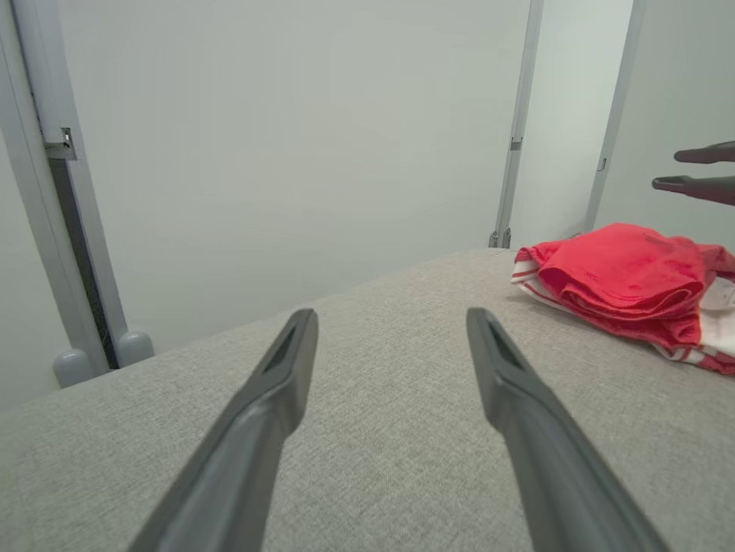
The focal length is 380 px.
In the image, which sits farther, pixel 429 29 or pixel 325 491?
pixel 429 29

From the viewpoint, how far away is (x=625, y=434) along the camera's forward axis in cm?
19.4

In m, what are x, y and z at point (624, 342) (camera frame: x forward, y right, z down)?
(0.294, 0.217, 0.056)

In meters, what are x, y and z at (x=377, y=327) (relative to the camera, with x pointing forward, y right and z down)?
(0.314, 0.009, 0.044)

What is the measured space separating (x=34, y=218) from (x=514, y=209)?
3.724 feet

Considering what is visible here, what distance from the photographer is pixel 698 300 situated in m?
0.24

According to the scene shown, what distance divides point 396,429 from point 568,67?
1.27 metres

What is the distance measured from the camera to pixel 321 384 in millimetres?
235

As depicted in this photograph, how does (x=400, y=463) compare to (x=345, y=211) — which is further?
(x=345, y=211)

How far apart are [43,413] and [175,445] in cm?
9.7

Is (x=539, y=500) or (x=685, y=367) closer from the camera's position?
(x=539, y=500)

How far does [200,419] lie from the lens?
0.677 ft

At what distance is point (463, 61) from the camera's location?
85.3 cm

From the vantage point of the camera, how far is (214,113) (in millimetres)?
539

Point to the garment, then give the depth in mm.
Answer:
(630, 287), 287 mm

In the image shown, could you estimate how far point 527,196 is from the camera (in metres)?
1.22

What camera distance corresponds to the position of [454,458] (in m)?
0.18

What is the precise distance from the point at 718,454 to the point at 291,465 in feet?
0.77
